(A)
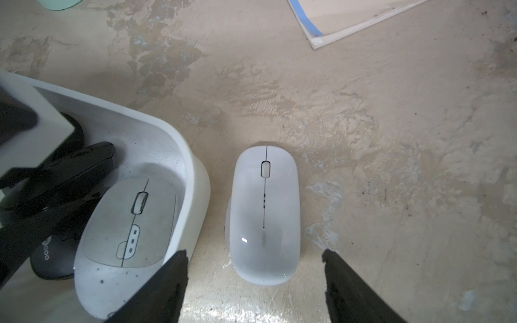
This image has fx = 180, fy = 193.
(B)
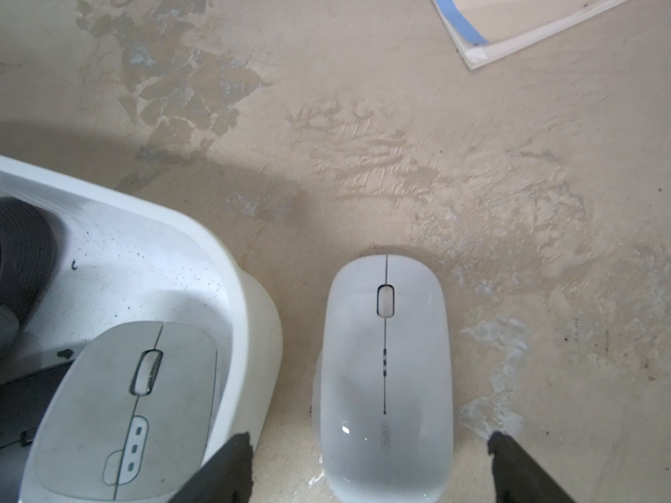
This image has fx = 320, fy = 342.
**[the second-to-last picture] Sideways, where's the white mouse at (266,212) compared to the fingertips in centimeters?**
0.8 centimetres right

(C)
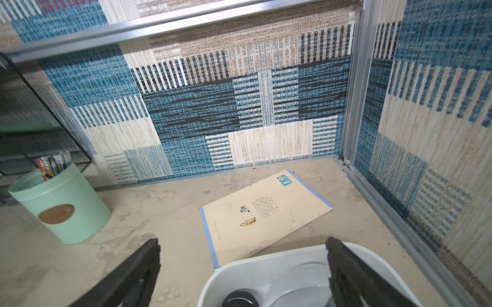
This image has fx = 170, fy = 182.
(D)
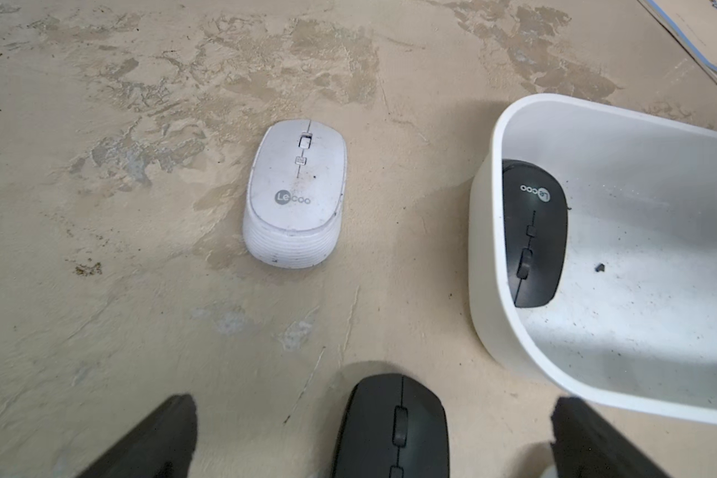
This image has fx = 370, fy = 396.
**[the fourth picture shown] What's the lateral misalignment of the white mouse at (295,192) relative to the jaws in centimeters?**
4.7 centimetres left

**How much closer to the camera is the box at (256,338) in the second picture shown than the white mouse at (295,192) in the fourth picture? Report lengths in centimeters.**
9.4 centimetres

